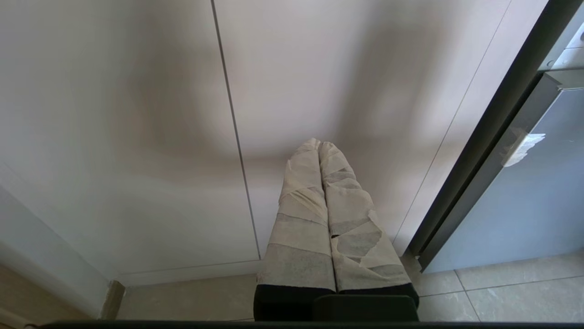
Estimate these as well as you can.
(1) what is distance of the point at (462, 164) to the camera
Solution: approximately 76.1 centimeters
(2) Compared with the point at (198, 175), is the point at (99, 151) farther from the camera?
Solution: no
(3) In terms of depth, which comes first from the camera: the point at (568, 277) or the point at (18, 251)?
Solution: the point at (18, 251)
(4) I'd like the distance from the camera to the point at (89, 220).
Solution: approximately 68.9 centimeters
